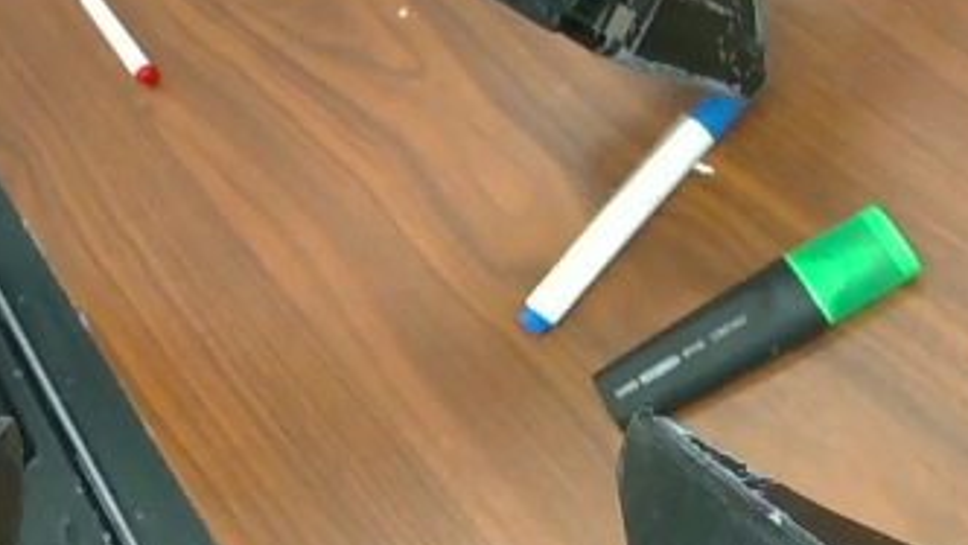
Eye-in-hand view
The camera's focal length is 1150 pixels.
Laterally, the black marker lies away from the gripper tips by five inches right.
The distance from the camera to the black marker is fifteen inches.
